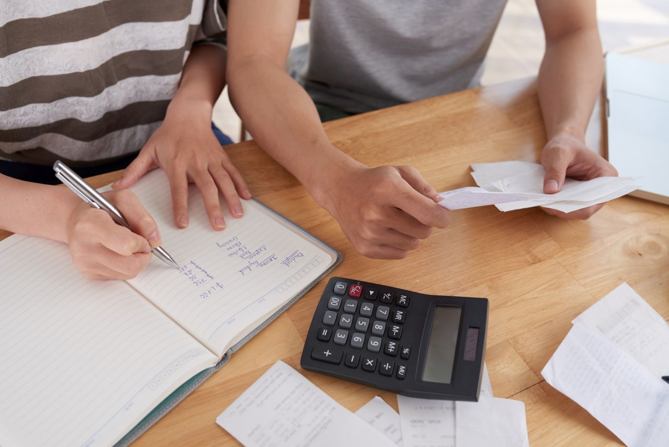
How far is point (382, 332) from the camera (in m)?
0.53
